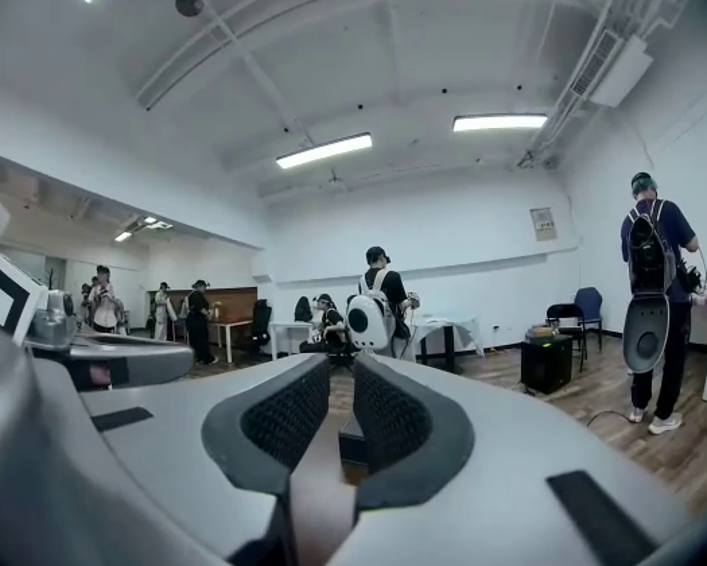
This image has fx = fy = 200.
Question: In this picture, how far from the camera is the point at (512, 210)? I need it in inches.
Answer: 120.5 in

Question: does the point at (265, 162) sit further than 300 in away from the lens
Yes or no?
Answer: no

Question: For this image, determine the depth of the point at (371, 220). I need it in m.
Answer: 3.753 m

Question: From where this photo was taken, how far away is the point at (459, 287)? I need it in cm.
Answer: 339.3 cm

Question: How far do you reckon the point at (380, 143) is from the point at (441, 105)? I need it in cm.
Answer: 112.5 cm

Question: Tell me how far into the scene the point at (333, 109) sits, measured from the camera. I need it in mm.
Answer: 2206 mm

